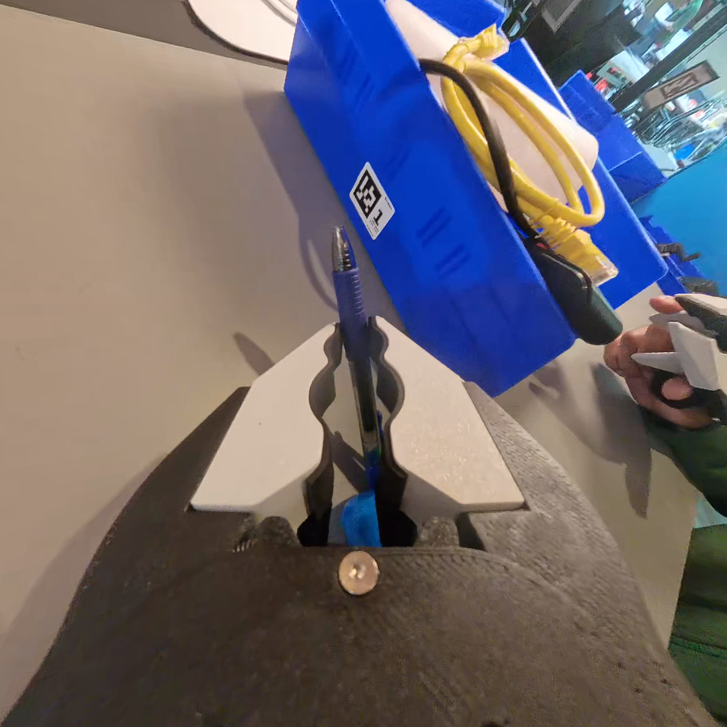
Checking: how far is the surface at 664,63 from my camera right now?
The depth is 42.6 in.
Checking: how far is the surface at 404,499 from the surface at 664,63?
Roughly 69.7 in in a straight line.
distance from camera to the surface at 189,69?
Its depth is about 8.3 in.
